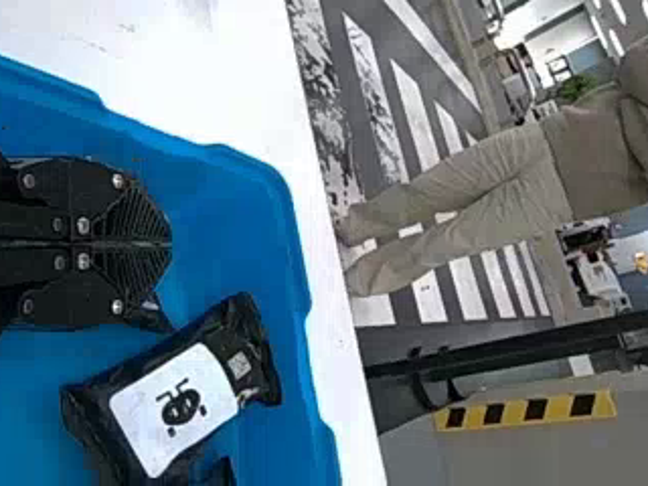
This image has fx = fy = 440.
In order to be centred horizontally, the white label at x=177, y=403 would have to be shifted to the right.
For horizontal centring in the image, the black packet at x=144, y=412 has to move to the right.
